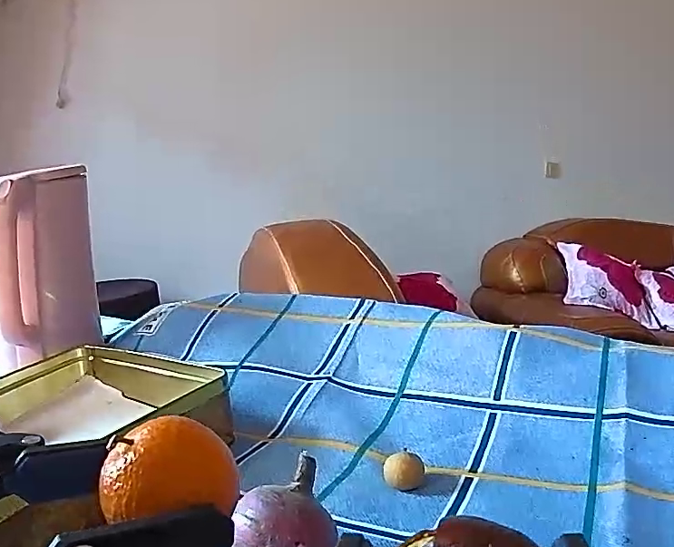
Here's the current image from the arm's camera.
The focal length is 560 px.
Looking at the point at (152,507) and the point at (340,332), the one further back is the point at (340,332).
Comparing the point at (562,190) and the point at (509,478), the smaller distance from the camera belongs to the point at (509,478).
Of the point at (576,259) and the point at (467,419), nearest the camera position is the point at (467,419).
